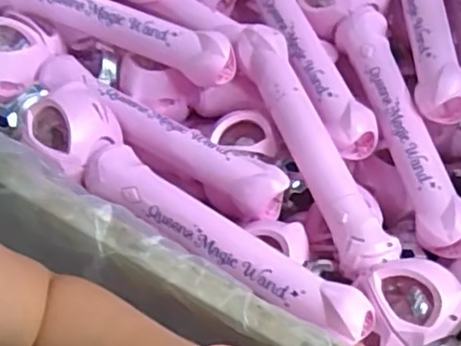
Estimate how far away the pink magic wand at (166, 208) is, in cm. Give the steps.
Edges: (23, 92), (356, 341)
Real span ≈ 33.2 cm
Span in the image = √((356 − 23)² + (341 − 92)²) = 416 px
Focal length ≈ 630 px
Distance from the camera = focal length × real span / span in the image = 630 × 33.2 / 416 = 50.3 cm
